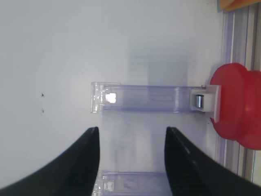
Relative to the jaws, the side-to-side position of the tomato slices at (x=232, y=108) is 10cm right.
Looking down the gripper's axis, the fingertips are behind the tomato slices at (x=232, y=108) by 7cm.
